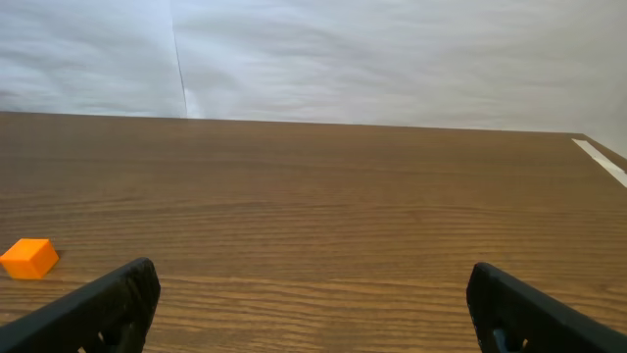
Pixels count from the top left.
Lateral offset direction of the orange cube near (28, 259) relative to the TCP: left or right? Left
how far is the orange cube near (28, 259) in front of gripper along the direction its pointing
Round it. 6 in
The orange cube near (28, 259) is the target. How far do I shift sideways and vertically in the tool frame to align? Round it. Left 10 in, down 5 in
